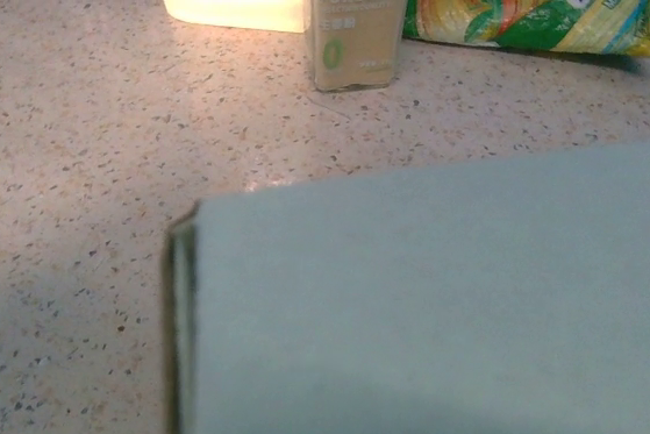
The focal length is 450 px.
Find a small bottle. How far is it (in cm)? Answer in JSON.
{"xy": [354, 35], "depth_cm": 20.5}
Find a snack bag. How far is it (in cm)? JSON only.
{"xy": [563, 26], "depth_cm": 22.6}
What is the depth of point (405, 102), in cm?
23.0
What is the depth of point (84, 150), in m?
0.212
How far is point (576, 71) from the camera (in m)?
0.244
